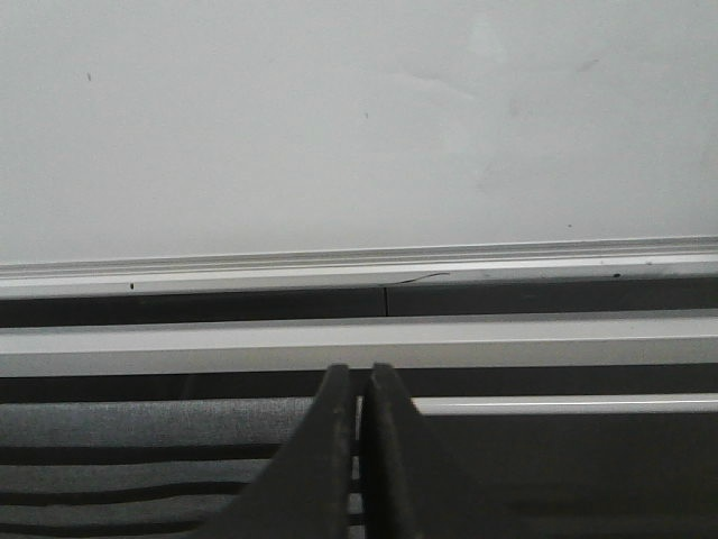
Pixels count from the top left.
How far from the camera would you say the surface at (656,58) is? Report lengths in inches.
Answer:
7.6 inches.
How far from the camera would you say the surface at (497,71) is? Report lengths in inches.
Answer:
7.9 inches.
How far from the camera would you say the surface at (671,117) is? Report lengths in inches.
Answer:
8.0 inches.
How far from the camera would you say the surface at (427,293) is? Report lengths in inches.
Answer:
9.7 inches.
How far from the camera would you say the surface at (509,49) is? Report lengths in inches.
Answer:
7.7 inches.
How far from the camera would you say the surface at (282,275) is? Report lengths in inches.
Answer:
9.6 inches.
